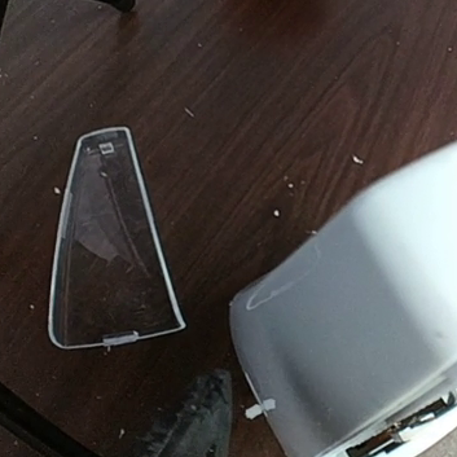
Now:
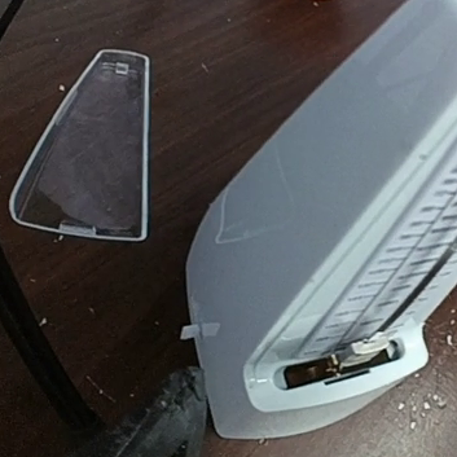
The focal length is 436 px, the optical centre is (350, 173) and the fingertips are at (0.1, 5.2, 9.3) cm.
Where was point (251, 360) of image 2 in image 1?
out of view
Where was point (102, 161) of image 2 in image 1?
[120, 257]
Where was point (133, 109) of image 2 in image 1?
[132, 189]
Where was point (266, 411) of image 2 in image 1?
out of view
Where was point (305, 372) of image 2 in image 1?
[365, 448]
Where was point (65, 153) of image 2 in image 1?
[83, 261]
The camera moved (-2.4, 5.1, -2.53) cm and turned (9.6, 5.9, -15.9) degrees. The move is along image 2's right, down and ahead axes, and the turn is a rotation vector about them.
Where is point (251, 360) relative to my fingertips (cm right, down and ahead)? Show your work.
Match in image 1: out of view, so can't triangulate
Depth by eye: about 13.6 cm
Right of the camera: about -3.3 cm
Down from the camera: about 6.3 cm
Offset = (right, down, depth) - fingertips = (-3.3, 6.3, 13.6) - (0.1, 5.2, 9.3) = (-3.4, 1.1, 4.3) cm
Would closing now pinch that exact spot? no
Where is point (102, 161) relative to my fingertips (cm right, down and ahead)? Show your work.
Match in image 1: (120, 257)
Lens distortion: noticeable, but triangulation still works here
With the camera's turn undone = (120, 257) rotated by (-9.6, -5.9, 15.9) degrees = (23, 262)
Parallax in y = 262 - 161 = 101 px
Pixels from centre = 262 - 173 = 89 px
Depth = (focal length * move down - pixels from centre * move ahead) / parallax = (436 * 5.1 - 89 * (-2.53)) / 101 = (2223.6 - (-225.17)) / 101 = 2448.77 / 101 = 24.2 cm
Right of the camera: about -15.4 cm
Down from the camera: about -0.8 cm
Offset = (right, down, depth) - fingertips = (-15.4, -0.8, 24.2) - (0.1, 5.2, 9.3) = (-15.5, -6.0, 14.9) cm
Would closing now pinch that exact spot? no
